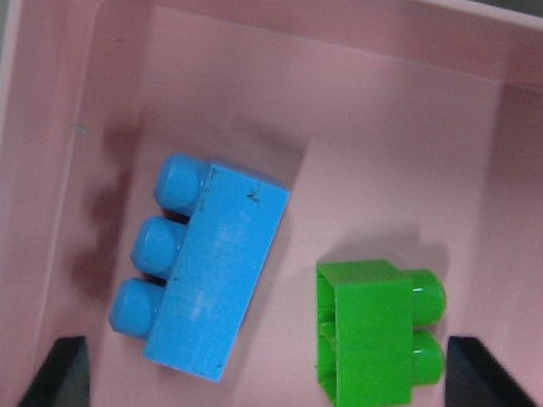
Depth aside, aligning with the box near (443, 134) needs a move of 10.5 centimeters right and 3.9 centimeters up.
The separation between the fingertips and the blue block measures 11.9 centimeters.
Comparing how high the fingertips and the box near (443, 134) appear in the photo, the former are lower.
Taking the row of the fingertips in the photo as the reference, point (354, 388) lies below it.
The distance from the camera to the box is 31.9 centimeters.
